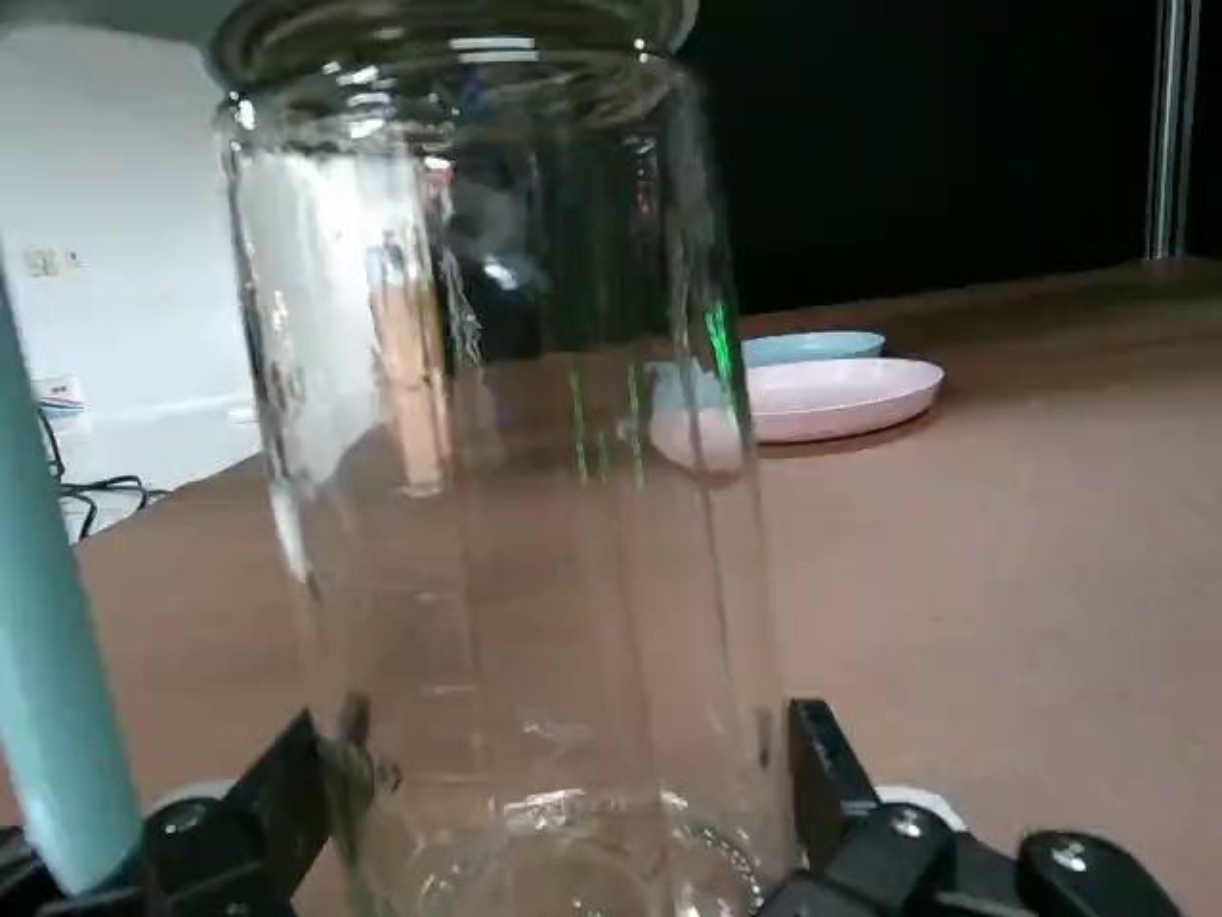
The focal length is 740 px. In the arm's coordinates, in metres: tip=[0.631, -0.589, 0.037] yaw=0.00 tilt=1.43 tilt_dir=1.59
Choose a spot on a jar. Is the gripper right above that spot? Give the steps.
Jar: pixel (482, 237)
Spot straight below the gripper: (603, 848)
Gap right in the image ≈ 0.006 m (measured in the arm's xy plane; from this camera angle, the point appears left of the landing spot)
Gap up in the image ≈ -0.036 m (measured in the arm's xy plane; from this camera angle, the point appears above the landing spot)
Image right, in the arm's axes = (cos(yaw), sin(yaw)) = (cos(0.00), sin(0.00)) = (1.000, 0.000)
Image up, in the arm's axes = (-sin(yaw), cos(yaw)) = (0.000, 1.000)
Move = gap right × image right + gap up × image up = 0.006 × (1.000, 0.000) + (-0.036) × (0.000, 1.000) = (0.006, -0.036) m
New position = tip + move = (0.631, -0.589) + (0.006, -0.036) = (0.637, -0.625) m
Length of the move = √(0.006² + (-0.036)²) = 0.036 m
Lined up (within 0.02 m)? 0.036 ≥ 0.02, so no
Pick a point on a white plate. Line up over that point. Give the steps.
White plate: pixel (787, 392)
Spot straight below the gripper: (603, 848)
Gap right in the image ≈ 0.129 m
Gap up in the image ≈ 0.420 m
Image right, in the arm's axes = (cos(yaw), sin(yaw)) = (cos(0.00), sin(0.00)) = (1.000, 0.000)
Image up, in the arm's axes = (-sin(yaw), cos(yaw)) = (0.000, 1.000)
Move = gap right × image right + gap up × image up = 0.129 × (1.000, 0.000) + 0.420 × (0.000, 1.000) = (0.129, 0.420) m
New position = tip + move = (0.631, -0.589) + (0.129, 0.420) = (0.760, -0.169) m
Length of the move = √(0.129² + 0.420²) = 0.439 m
Already lined up (within 0.02 m)? 0.439 ≥ 0.02, so no
